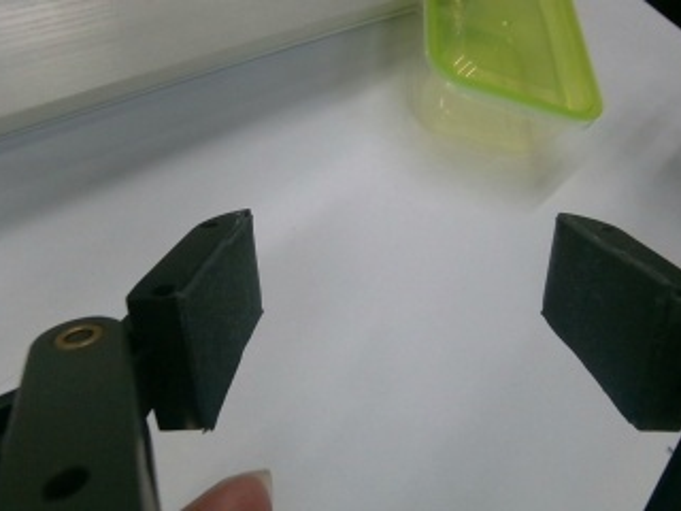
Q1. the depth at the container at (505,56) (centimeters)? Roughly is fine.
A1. 34cm

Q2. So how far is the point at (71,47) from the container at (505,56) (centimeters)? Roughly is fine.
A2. 28cm

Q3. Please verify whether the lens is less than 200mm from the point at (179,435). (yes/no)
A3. yes

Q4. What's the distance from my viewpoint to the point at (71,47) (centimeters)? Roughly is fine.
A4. 23cm

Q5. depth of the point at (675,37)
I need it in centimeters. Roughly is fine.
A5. 45cm

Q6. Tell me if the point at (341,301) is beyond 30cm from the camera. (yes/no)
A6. no

